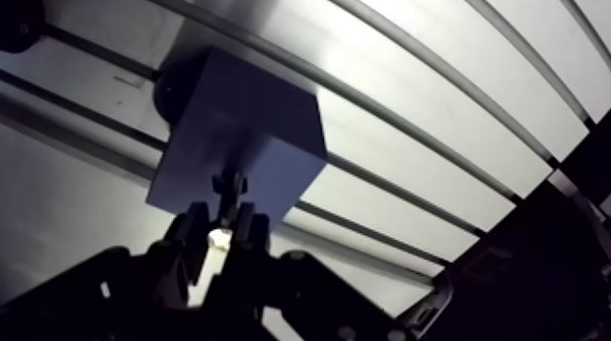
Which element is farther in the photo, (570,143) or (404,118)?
(570,143)

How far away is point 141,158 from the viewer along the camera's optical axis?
0.274 meters

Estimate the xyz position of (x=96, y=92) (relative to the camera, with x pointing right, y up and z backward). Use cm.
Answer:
(-14.1, 5.4, -23.4)

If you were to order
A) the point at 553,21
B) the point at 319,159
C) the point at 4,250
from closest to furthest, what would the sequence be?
the point at 319,159 → the point at 553,21 → the point at 4,250

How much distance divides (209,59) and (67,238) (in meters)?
0.228

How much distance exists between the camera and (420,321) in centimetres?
41.0

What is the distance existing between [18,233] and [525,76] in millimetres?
457

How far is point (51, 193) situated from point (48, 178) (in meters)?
0.016

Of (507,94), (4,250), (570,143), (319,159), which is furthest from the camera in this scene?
(4,250)

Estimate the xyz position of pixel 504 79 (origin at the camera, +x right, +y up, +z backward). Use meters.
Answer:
(0.142, 0.065, -0.247)

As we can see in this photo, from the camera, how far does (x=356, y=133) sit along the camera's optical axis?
27.0cm

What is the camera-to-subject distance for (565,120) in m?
0.270

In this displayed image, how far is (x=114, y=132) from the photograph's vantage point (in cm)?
25.7

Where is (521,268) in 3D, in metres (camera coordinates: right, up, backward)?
(1.338, -0.592, -2.085)

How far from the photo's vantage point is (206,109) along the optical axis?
0.566 ft

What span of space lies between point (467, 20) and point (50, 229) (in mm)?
374

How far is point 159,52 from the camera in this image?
22.2cm

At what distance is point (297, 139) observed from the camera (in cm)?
19.3

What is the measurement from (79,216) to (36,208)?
0.150ft

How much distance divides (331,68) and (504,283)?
241.9 centimetres

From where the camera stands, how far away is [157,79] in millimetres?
238

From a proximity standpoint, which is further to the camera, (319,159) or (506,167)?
(506,167)

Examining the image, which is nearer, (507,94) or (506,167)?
(507,94)
